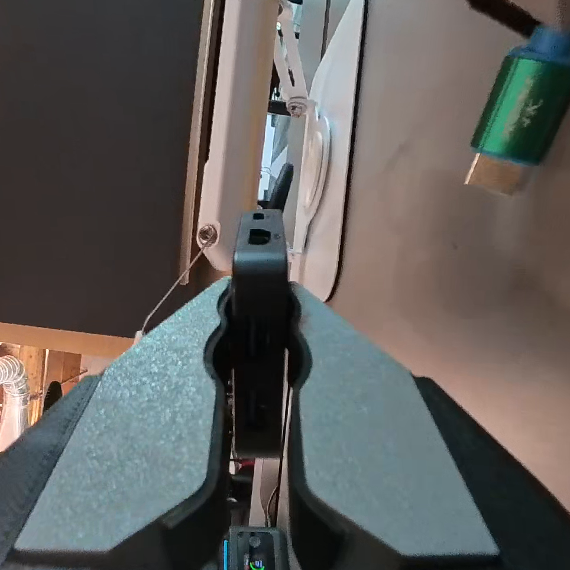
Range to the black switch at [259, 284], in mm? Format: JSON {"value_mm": 110}
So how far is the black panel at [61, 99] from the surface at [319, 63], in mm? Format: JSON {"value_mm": 265}
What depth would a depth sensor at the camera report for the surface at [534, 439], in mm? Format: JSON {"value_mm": 131}
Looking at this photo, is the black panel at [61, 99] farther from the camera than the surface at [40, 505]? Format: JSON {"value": true}
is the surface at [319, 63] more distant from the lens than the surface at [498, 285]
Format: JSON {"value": true}
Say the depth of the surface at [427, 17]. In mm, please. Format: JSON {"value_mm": 246}
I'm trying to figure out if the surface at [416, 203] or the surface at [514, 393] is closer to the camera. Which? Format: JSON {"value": "surface at [514, 393]"}
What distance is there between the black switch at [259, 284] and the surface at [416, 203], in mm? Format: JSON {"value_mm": 139}
